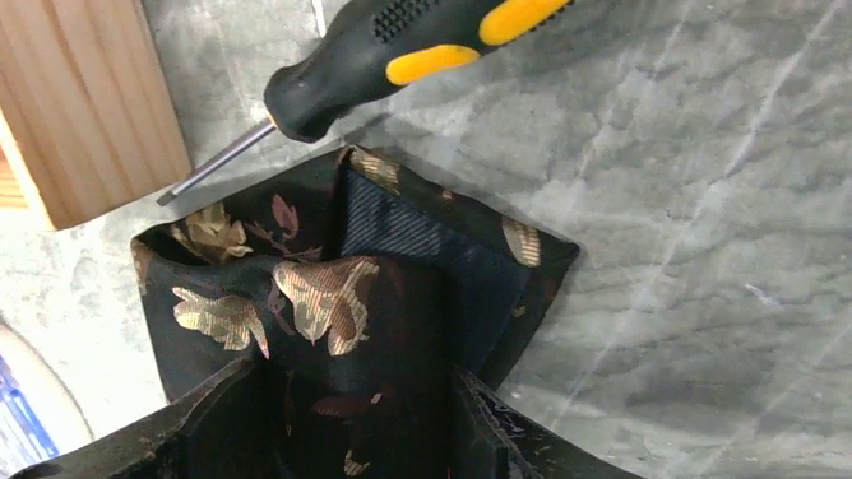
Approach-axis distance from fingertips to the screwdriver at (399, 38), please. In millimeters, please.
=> Roughly 18 mm ahead of the tips.
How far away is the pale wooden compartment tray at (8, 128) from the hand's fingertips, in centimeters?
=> Something like 10.0 cm.
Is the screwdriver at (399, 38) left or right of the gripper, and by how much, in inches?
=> Probably 0.4 in right.
